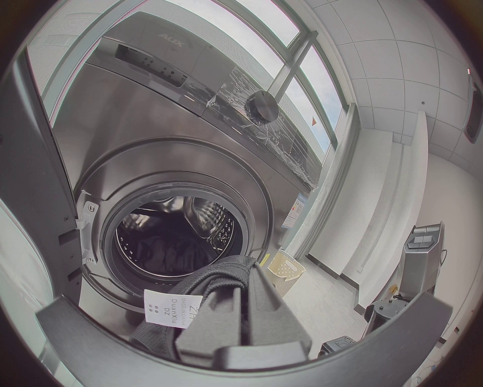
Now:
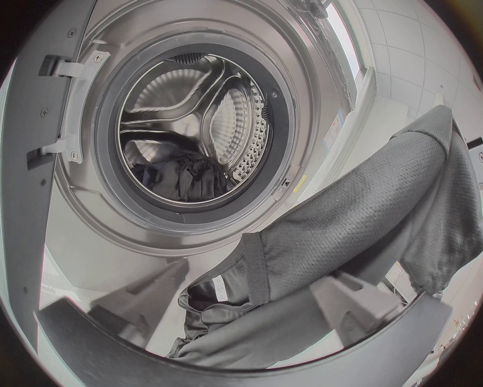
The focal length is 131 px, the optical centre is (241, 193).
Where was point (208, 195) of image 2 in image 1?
[189, 268]
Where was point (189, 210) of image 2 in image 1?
[172, 281]
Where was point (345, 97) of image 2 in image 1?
[304, 182]
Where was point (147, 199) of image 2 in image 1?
[140, 276]
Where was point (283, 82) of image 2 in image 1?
[230, 204]
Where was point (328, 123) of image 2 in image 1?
[285, 211]
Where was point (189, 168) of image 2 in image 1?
[173, 246]
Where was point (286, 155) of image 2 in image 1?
[243, 248]
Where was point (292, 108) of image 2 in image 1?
[242, 218]
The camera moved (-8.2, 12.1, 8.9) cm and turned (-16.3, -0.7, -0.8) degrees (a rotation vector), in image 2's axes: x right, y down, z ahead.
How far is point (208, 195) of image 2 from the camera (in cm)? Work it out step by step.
Match in image 1: (189, 268)
Lens distortion: too large to triangulate
Estimated depth ≈ 33.1 cm
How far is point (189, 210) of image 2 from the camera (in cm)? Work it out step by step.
Match in image 1: (172, 281)
Lens distortion: too large to triangulate
Estimated depth ≈ 27.9 cm
